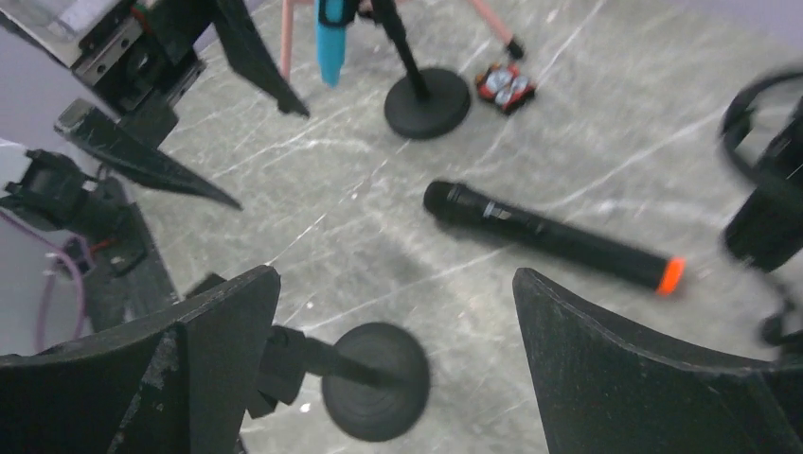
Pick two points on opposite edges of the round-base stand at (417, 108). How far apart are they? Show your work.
Actual size ≈ 11.1 cm
Opposite edges: (387, 121), (468, 87)
Size in pixels = √((468 - 387)² + (121 - 87)²) = 88 px
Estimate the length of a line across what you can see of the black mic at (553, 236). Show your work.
Actual size ≈ 23.9 cm
Opposite edges: (425, 193), (679, 279)
Size in pixels = √((679 - 425)² + (279 - 193)²) = 268 px
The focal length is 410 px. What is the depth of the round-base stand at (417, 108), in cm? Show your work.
Distance from the camera = focal length × actual size / size in pixels = 410 × 11.1 / 88 = 51.7 cm
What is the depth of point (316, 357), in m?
0.28
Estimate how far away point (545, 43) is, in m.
0.53
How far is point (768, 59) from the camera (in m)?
0.43
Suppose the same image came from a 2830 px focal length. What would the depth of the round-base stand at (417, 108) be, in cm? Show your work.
Distance from the camera = focal length × actual size / size in pixels = 2830 × 11.1 / 88 = 357.0 cm
